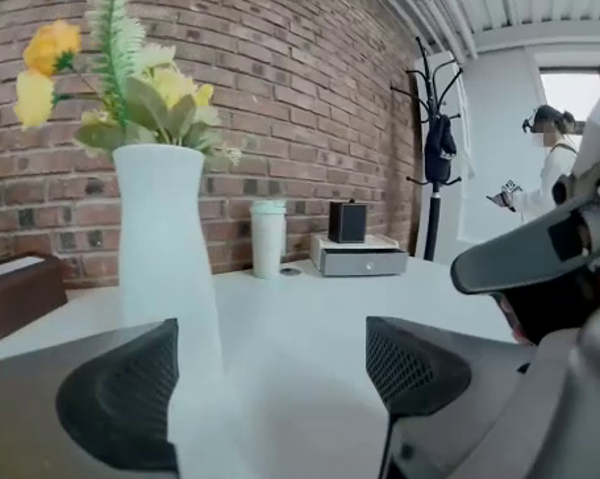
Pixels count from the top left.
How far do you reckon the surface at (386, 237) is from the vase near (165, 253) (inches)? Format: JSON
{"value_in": 27}
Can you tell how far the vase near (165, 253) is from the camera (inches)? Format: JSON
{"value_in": 5}
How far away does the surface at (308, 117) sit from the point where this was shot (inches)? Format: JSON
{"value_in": 24}
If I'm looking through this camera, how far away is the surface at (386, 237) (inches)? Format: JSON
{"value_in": 27}
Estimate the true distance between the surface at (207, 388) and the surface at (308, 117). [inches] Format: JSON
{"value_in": 29}
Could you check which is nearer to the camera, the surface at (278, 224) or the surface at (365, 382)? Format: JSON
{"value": "surface at (365, 382)"}
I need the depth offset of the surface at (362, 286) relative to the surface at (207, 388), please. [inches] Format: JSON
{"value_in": 12}
